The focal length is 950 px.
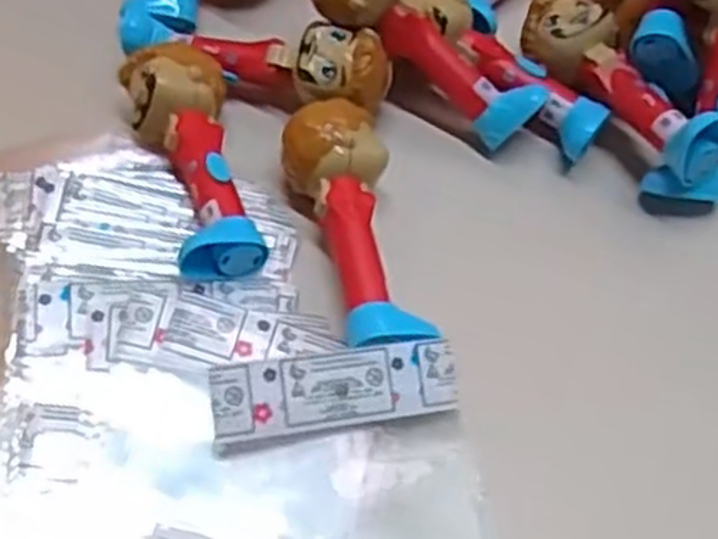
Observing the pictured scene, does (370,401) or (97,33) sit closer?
(370,401)

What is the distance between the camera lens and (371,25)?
0.450 meters

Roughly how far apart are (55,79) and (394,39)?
170 mm

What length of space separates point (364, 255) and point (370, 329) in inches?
1.36

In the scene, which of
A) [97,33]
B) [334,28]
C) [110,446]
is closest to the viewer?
[110,446]

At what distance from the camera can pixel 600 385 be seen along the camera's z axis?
46.1cm

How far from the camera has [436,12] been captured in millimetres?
462

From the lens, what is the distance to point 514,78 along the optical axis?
466mm

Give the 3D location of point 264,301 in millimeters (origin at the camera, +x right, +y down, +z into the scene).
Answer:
(-40, 13, 397)

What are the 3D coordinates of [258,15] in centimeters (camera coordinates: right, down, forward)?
(-5.5, -13.8, 52.0)

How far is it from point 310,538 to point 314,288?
11.8 centimetres

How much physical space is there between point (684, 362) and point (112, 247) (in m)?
0.268

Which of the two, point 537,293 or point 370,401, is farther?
point 537,293

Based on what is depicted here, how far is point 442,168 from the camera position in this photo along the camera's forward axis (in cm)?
47.0

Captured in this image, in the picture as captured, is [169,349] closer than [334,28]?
Yes

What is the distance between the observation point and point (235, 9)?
51.5 centimetres

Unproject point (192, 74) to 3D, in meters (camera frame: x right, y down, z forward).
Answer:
(-0.075, -0.088, 0.430)

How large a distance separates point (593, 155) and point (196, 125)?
0.628ft

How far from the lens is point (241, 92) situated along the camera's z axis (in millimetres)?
470

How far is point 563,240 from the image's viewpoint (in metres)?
0.466

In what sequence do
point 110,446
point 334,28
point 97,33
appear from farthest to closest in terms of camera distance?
point 97,33, point 334,28, point 110,446

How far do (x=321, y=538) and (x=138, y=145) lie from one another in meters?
0.209

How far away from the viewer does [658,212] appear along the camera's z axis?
0.456 meters
